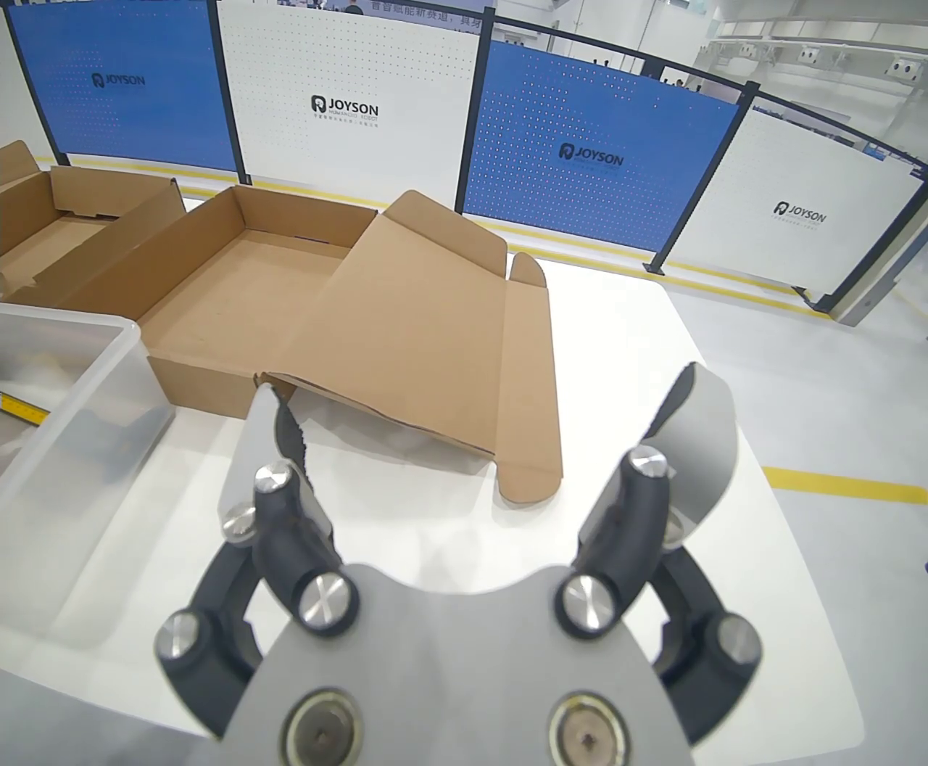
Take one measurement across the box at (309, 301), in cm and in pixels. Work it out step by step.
Physical size: about 48.3 cm
Endpoints: (133, 251), (553, 372)
Size in the image = sqrt((553 - 133)^2 + (372 - 251)^2) = 437 px
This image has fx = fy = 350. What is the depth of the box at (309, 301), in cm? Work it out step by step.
Depth = focal length * physical size / size in the image = 350 * 48.3 / 437 = 38.7 cm
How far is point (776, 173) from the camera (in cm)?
194.7
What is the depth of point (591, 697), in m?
0.048
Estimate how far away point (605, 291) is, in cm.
55.5
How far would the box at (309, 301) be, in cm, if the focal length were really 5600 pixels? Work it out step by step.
Depth = focal length * physical size / size in the image = 5600 * 48.3 / 437 = 618.9 cm
